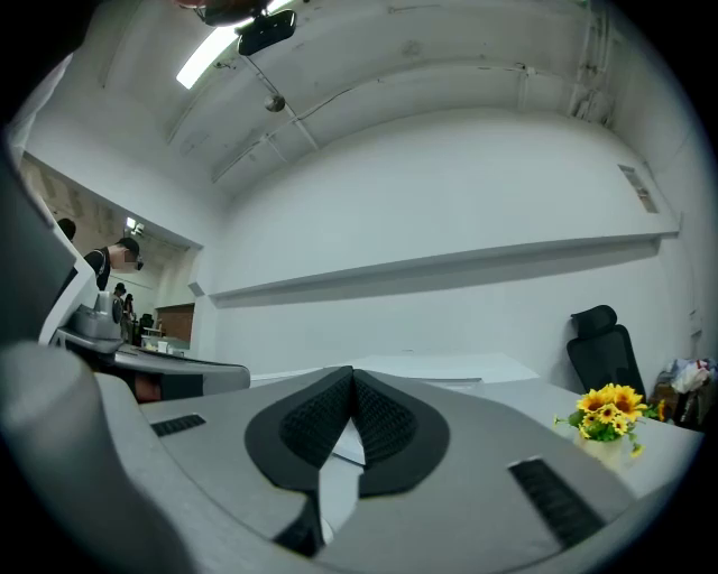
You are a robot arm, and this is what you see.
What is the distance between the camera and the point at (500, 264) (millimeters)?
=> 823 millimeters.
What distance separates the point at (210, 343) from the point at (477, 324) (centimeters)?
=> 271.2 centimeters.
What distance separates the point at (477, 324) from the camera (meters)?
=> 0.814 meters.
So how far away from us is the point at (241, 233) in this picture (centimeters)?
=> 176.4 centimeters.
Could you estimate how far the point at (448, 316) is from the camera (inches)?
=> 34.9 inches.
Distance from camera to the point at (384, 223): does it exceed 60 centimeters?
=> Yes.
